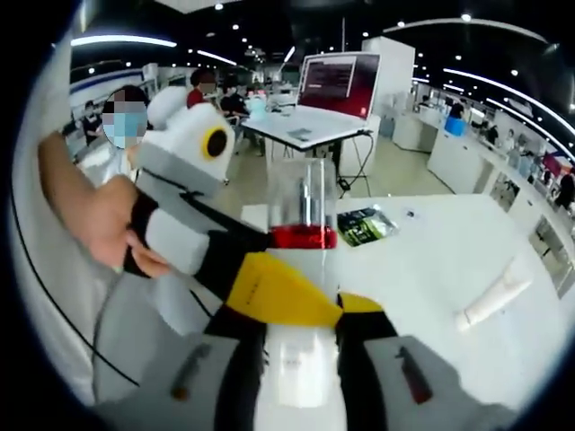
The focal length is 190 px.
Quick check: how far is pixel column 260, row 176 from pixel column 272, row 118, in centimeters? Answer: 163.7
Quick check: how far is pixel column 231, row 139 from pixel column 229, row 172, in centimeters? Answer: 229.9
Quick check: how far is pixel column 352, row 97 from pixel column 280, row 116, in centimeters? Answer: 25.1
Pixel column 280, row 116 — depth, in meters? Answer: 0.592
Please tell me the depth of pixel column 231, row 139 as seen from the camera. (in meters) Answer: 0.141
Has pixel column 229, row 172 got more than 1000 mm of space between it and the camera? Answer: Yes.
